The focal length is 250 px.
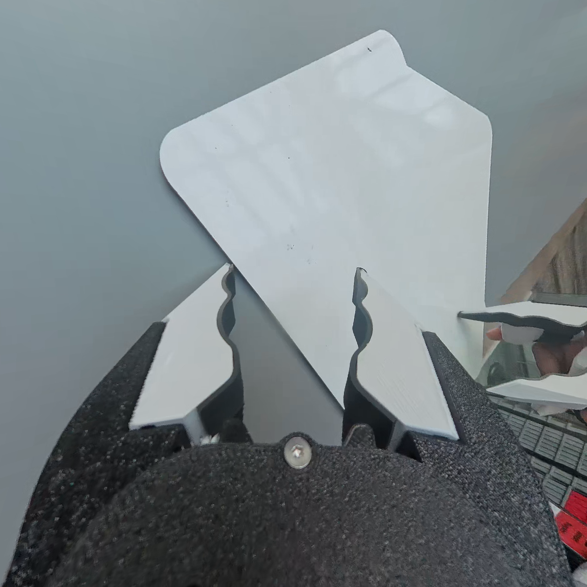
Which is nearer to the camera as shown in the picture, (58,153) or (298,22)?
(58,153)

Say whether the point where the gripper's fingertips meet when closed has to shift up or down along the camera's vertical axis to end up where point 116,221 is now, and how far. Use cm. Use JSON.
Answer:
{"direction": "up", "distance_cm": 2.1}

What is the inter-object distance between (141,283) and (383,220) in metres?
0.190

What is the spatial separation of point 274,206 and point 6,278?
13.4 centimetres

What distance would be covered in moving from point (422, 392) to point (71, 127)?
17.5 cm

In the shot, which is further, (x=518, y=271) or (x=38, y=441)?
(x=518, y=271)

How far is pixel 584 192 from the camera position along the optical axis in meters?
0.523

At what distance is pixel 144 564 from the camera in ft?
0.125

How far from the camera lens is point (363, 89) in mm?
196

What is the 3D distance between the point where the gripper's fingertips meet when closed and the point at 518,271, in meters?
0.405

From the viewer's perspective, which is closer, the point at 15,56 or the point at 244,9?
the point at 15,56

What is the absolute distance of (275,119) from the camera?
0.524 feet

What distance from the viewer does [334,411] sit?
200mm

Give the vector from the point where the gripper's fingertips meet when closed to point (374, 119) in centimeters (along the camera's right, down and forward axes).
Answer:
(6.7, -12.9, 5.1)

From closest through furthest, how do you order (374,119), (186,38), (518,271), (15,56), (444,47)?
1. (15,56)
2. (186,38)
3. (374,119)
4. (444,47)
5. (518,271)

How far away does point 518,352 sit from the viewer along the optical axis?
2.282m

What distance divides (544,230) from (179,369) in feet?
1.929

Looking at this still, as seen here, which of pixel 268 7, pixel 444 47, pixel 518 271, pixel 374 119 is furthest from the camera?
pixel 518 271

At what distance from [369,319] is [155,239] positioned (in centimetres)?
11.5

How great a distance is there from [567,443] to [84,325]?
237.8cm

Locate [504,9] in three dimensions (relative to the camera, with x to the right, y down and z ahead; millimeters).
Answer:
(260, -350, 303)

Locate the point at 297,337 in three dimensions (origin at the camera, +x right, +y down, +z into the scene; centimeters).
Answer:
(0.3, 3.2, 17.8)

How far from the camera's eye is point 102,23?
0.373ft

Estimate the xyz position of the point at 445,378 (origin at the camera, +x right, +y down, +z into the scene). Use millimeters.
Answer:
(44, 25, 72)

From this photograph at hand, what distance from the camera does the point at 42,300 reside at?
10.9 centimetres

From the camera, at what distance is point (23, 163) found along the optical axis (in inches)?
4.08

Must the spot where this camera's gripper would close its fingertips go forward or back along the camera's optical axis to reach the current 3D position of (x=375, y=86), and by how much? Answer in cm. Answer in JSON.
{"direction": "forward", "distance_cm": 5.0}
